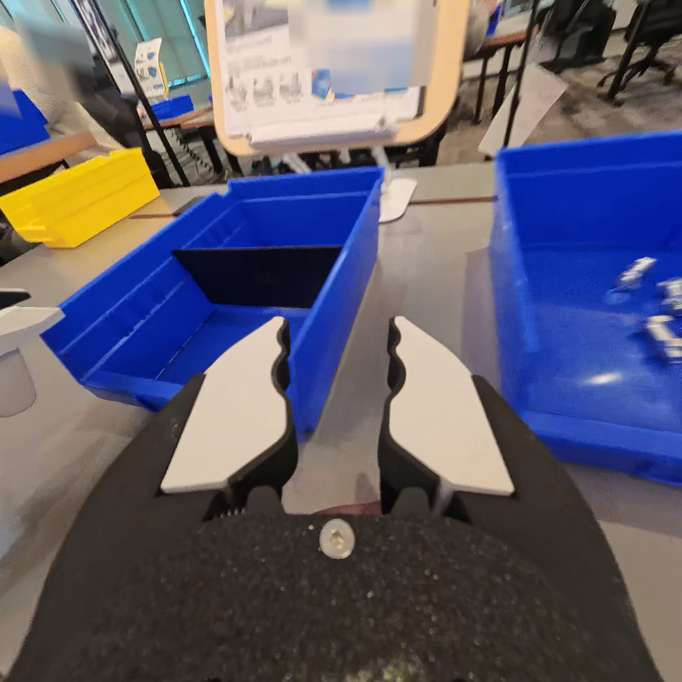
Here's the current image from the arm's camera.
Could you figure out which of the point at (x=171, y=19) and the point at (x=389, y=428) is farther away?
The point at (x=171, y=19).
In terms of depth, which comes first from the camera: the point at (x=509, y=267) or the point at (x=518, y=399)?
The point at (x=518, y=399).
Estimate how far from the lens the point at (x=179, y=99) is. Give it in m.
2.397 m.
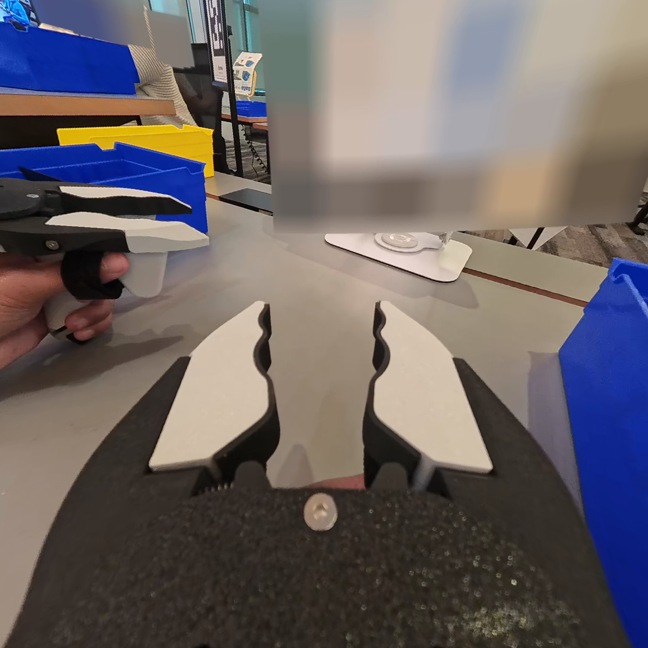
Could you figure out which of the point at (x=548, y=316) and the point at (x=56, y=355) is farther away?
The point at (x=548, y=316).
In terms of depth, which comes first from the camera: the point at (x=576, y=439) or the point at (x=191, y=381)?
The point at (x=191, y=381).
Estimate how far from the lens the point at (x=276, y=351) is. Give it in m.
0.264 m.
